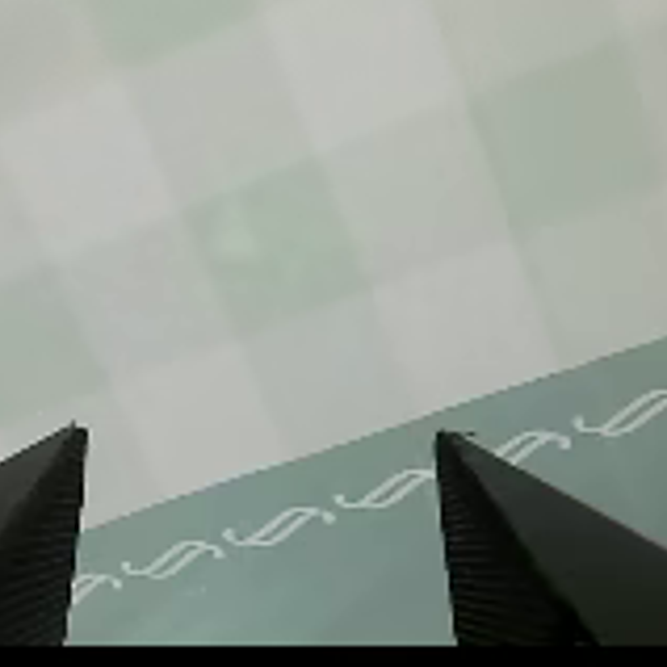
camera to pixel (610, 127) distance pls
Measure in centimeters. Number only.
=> 25.5
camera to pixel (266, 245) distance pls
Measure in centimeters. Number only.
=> 27.1
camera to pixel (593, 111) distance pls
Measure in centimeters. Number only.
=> 25.4
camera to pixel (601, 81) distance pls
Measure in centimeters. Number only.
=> 25.2
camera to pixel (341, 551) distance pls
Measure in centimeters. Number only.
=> 30.0
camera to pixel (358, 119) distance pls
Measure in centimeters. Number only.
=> 25.8
